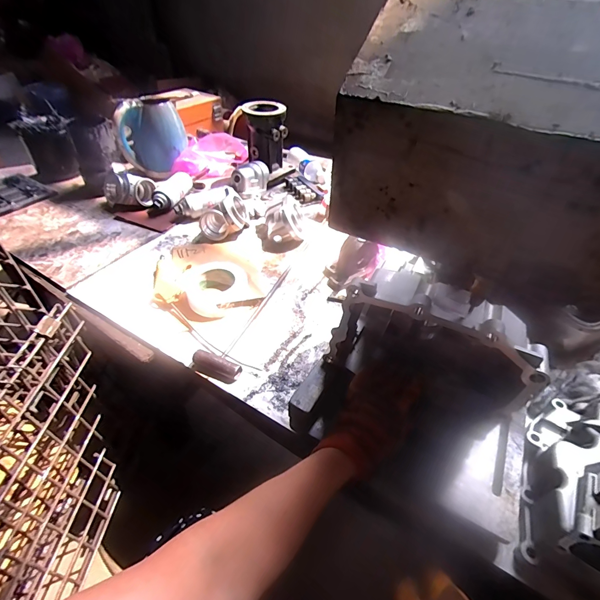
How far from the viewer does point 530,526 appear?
41.4cm

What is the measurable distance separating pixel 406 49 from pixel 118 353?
0.771 m

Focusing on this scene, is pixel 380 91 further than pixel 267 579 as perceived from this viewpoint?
No

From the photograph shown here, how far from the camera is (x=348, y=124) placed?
241 mm

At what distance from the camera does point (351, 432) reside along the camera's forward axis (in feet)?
1.424

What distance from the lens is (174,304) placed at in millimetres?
689

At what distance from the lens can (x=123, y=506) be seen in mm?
760

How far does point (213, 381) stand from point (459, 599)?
424mm

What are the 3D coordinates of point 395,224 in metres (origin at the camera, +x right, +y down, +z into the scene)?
(0.076, -0.060, 0.279)

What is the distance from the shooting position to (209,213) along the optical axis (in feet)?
2.856

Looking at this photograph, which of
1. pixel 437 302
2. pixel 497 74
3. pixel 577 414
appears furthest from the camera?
pixel 577 414

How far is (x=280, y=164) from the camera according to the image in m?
1.119

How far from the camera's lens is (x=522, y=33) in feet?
0.723

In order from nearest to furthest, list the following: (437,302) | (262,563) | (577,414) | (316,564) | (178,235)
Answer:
(262,563)
(437,302)
(577,414)
(316,564)
(178,235)

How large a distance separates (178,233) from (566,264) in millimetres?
830

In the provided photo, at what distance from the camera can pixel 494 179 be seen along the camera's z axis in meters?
0.220

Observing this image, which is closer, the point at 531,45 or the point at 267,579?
the point at 531,45

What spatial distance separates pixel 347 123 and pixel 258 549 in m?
0.347

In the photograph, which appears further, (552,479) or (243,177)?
(243,177)

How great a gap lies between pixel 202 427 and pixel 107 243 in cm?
55.4

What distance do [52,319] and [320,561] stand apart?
26.45 inches

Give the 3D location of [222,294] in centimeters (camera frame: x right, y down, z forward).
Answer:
(-14.9, -1.1, 67.2)

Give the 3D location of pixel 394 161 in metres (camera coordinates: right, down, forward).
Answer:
(0.066, -0.096, 0.245)
